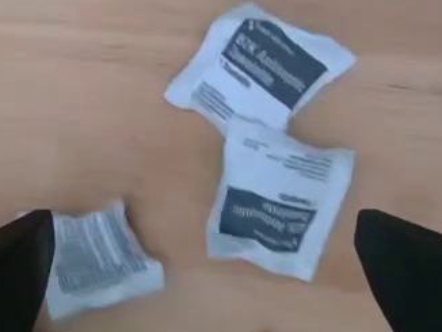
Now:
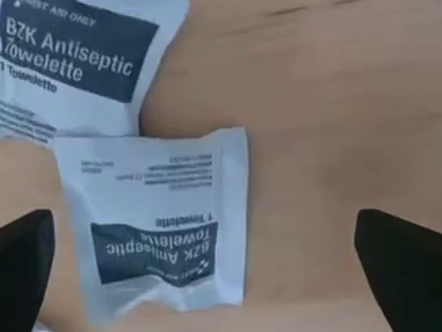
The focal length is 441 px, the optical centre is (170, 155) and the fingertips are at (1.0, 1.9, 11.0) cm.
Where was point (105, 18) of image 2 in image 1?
[299, 53]
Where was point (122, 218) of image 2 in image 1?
[255, 187]
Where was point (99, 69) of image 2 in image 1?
[283, 82]
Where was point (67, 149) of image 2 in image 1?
[239, 127]
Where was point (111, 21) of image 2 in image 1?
[302, 56]
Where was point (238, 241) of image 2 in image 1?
[323, 231]
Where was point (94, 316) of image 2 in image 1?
[204, 257]
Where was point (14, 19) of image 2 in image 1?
[245, 36]
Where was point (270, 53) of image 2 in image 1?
[386, 108]
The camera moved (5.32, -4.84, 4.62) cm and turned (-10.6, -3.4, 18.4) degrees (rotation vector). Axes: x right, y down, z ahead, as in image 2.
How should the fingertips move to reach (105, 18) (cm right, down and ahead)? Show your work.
In image 1: (299, 53)
Lens distortion: small
Corrected for the turn = (299, 53) rotated by (10.6, 3.4, -18.4) degrees = (282, -84)
Disparity in x = 282 - 105 = 177 px
Pixels from centre = 282 - 170 = 112 px
Depth = (focal length * move right - pixels from centre * move ahead) / disparity = (441 * 5.32 - 112 * 4.62) / 177 = (2346.12 - 517.44) / 177 = 1828.68 / 177 = 10.3 cm
Right of the camera = (x - centre x) * depth / focal length = (105 - 170) * 10.3 / 441 = -1.5 cm
Down from the camera = (y - centre y) * depth / focal length = (18 - 155) * 10.3 / 441 = -3.2 cm
From the fingertips = (right, down, depth) - fingertips = (-1.5, -3.2, 10.3) - (1.0, 1.9, 11.0) = (-2.5, -5.1, -0.7) cm
Between the fingers? no
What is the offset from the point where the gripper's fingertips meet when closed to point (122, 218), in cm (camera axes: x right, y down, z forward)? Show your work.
In image 1: (255, 187)
Lens distortion: small
Corrected for the turn = (255, 187) rotated by (10.6, 3.4, -18.4) degrees = (276, 73)
Disparity in x = 276 - 122 = 154 px
Pixels from centre = 276 - 170 = 106 px
Depth = (focal length * move right - pixels from centre * move ahead) / disparity = (441 * 5.32 - 106 * 4.62) / 154 = (2346.12 - 489.72) / 154 = 1856.4 / 154 = 12.1 cm
Right of the camera = (x - centre x) * depth / focal length = (122 - 170) * 12.1 / 441 = -1.3 cm
Down from the camera = (y - centre y) * depth / focal length = (218 - 155) * 12.1 / 441 = 1.7 cm
From the fingertips = (right, down, depth) - fingertips = (-1.3, 1.7, 12.1) - (1.0, 1.9, 11.0) = (-2.3, -0.2, 1.1) cm
Between the fingers? maybe
